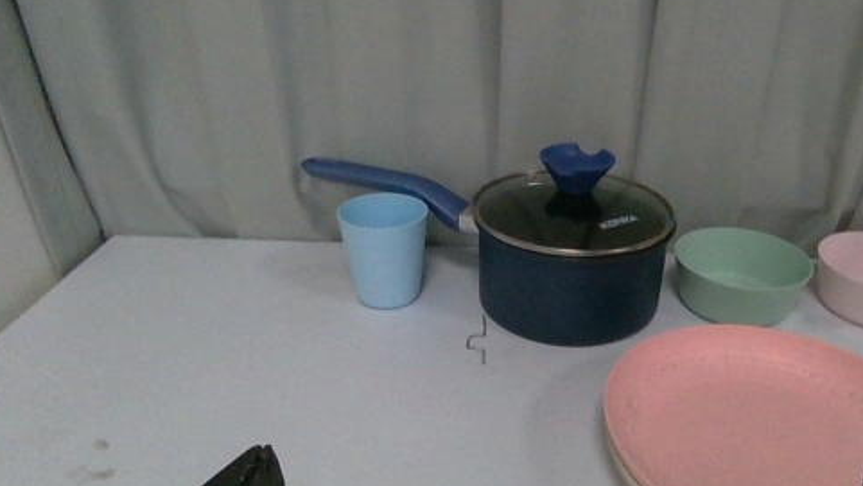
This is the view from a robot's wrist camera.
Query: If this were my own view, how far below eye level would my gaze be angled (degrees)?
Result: 26°.
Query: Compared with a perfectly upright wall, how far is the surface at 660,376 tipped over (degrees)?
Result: 50°.
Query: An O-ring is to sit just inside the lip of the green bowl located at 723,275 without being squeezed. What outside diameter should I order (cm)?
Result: 11.4 cm.
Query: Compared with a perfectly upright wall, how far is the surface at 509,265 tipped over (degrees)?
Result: 7°.
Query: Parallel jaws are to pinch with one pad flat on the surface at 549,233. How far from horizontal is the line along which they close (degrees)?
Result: 87°.
